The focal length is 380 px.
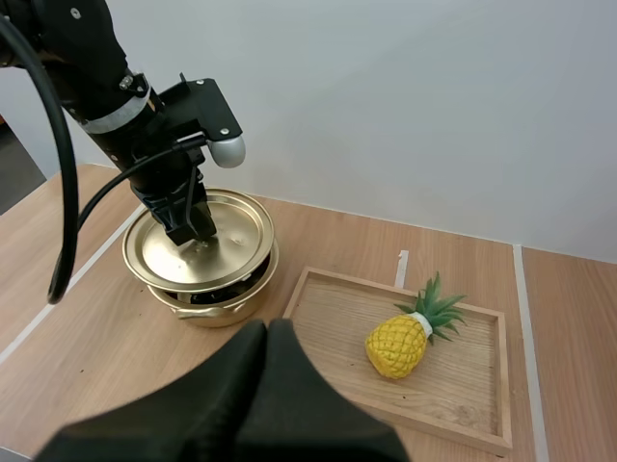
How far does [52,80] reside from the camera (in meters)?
0.253

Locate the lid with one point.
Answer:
[198,245]

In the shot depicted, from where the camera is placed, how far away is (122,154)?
309mm

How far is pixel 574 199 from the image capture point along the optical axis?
490 millimetres

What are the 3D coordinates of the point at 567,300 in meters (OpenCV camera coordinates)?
(0.342, 0.090, 0.497)

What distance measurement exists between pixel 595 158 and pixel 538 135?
0.074m

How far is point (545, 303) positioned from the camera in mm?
494

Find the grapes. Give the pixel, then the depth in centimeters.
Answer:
(208, 299), 41.8 centimeters

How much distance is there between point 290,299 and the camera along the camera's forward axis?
47.8 centimetres

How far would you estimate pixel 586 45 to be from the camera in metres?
0.371

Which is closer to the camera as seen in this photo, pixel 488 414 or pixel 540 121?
pixel 488 414

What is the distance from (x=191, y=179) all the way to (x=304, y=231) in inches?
10.51

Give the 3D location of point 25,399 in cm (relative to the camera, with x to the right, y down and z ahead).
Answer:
(-32.1, 18.5, 41.3)

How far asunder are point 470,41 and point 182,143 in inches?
12.58

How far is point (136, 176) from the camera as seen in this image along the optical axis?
32.8cm

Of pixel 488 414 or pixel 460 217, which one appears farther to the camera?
pixel 460 217

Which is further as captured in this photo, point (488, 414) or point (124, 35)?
point (124, 35)

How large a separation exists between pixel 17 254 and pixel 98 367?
270mm

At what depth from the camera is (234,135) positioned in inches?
12.28
